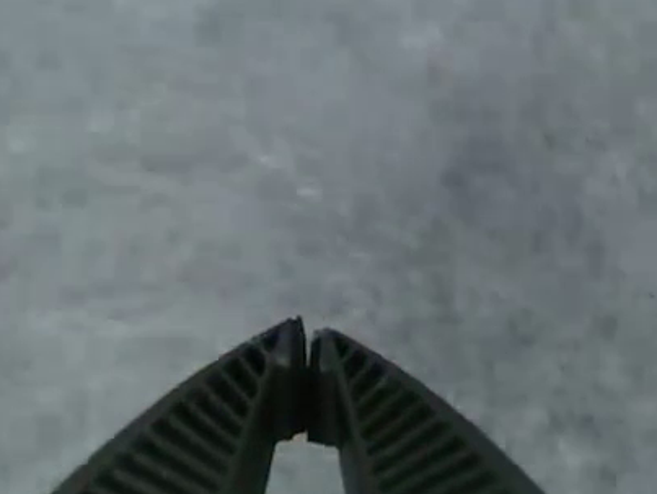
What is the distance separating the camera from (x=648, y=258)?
22.1cm

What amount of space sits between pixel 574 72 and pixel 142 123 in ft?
0.46

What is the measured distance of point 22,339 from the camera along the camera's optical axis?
0.770ft

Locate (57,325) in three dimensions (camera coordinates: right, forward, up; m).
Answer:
(-0.084, 0.234, -0.024)

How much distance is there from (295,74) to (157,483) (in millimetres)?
172

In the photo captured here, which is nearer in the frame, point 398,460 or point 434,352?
point 398,460

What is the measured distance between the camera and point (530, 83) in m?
0.23

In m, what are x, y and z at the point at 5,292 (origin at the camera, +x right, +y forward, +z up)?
(-0.102, 0.238, -0.014)

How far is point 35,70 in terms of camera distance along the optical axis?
25.1 centimetres

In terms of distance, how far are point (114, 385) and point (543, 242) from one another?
13.8 cm

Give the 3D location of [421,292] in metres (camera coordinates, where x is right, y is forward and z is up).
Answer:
(0.028, 0.225, -0.014)

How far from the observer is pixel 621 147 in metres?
0.23

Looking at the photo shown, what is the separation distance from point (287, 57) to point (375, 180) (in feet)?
0.17

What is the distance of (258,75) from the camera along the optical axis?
244mm

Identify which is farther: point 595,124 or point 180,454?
point 595,124

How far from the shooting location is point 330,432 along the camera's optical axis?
11.9cm

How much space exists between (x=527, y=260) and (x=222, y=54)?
120 mm

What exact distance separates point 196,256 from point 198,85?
0.189 ft

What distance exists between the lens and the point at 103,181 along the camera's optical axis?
241 millimetres

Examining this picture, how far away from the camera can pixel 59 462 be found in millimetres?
226

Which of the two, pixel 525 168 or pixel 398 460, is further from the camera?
pixel 525 168
